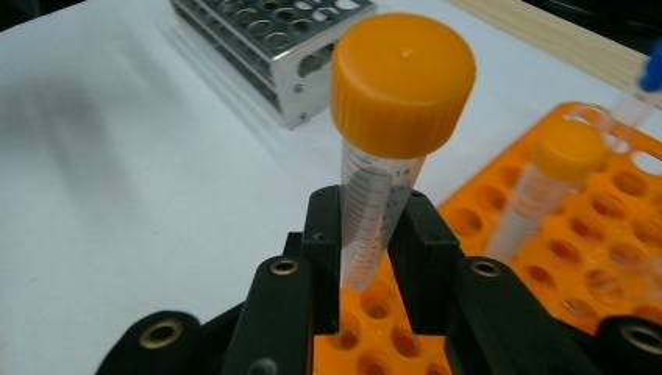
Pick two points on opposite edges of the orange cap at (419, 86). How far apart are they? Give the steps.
Real span ≈ 1.9 cm
Edges: (331, 86), (470, 86)
Span in pixels = 470 - 331 = 139 px
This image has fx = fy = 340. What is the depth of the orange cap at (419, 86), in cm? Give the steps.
Depth = focal length · real span / span in pixels = 340 · 1.9 / 139 = 4.6 cm
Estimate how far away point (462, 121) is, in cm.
29.2
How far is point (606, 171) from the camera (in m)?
0.200
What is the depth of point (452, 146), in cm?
27.8
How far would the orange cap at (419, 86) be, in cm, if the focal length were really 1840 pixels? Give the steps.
Depth = focal length · real span / span in pixels = 1840 · 1.9 / 139 = 25.2 cm
